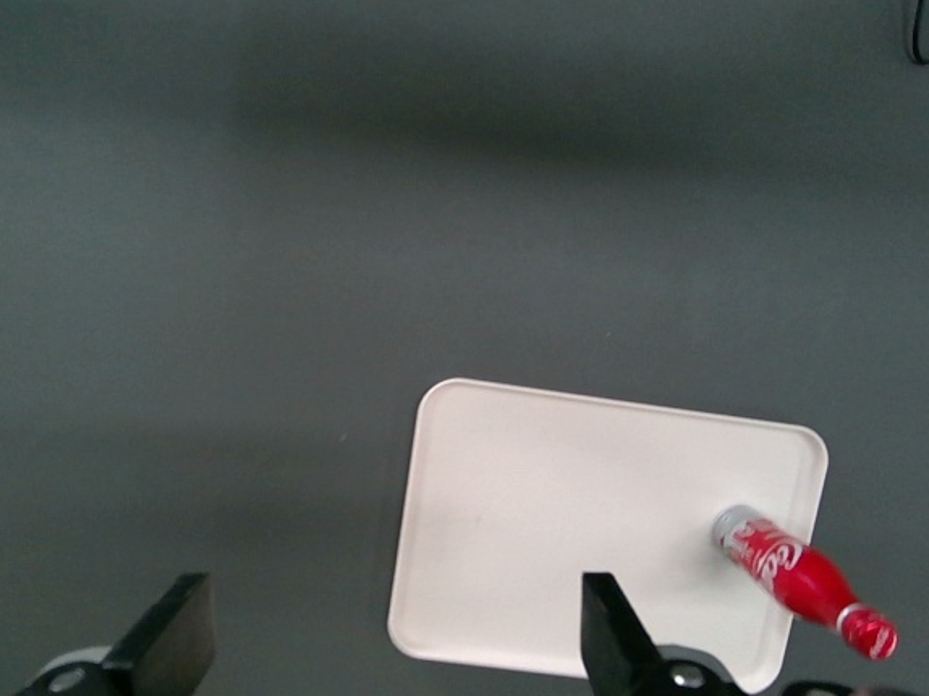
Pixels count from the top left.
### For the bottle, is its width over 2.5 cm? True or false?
true

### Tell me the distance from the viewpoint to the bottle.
about 46.8 cm

